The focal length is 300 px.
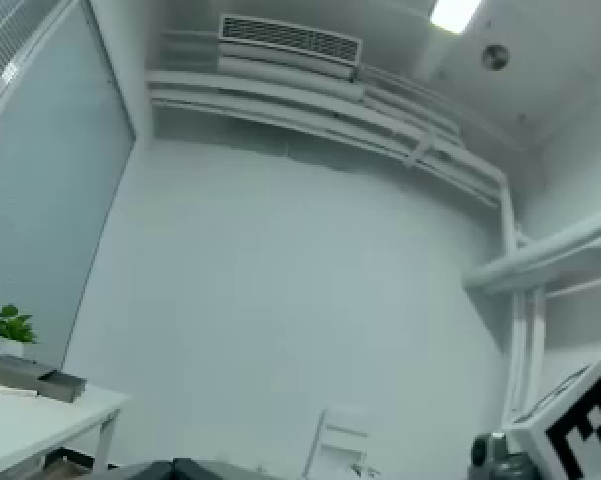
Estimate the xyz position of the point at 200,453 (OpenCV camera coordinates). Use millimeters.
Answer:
(-522, 1292, 1430)

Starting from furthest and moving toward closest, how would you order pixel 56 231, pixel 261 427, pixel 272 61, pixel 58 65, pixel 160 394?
1. pixel 272 61
2. pixel 261 427
3. pixel 160 394
4. pixel 56 231
5. pixel 58 65

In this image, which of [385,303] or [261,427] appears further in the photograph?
[385,303]

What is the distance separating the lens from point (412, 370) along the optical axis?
2247 millimetres

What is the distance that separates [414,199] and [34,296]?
302.7cm

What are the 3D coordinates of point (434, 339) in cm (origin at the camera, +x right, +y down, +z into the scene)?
(112.2, 73.4, 243.7)

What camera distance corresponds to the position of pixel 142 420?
1.36m

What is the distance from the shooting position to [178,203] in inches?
79.20

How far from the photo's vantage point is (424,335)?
2405mm

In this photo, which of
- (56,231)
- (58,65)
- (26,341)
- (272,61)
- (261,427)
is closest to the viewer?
(26,341)

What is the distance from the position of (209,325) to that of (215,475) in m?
1.82

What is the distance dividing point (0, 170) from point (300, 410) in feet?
6.79

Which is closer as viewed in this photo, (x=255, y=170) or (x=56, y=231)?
(x=56, y=231)

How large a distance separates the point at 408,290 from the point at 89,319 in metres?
2.37

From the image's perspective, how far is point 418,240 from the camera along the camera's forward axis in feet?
9.02

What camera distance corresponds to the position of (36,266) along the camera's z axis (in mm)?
973

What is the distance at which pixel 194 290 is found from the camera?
70.94 inches

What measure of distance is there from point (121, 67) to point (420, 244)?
256.7cm

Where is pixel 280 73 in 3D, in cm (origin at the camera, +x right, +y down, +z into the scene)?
(-6.7, -112.2, 204.7)

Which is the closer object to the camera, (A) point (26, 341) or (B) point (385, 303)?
(A) point (26, 341)

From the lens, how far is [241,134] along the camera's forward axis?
2.50 m

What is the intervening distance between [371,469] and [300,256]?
62.19 inches

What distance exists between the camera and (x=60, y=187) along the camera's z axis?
1.12m
